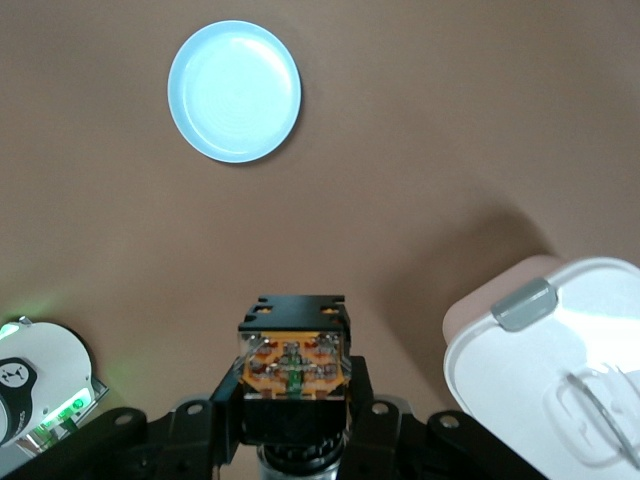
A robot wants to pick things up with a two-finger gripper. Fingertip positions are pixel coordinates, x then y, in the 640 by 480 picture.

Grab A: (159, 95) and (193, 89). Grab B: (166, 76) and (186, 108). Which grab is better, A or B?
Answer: A

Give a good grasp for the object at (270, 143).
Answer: [[228, 168], [230, 144]]

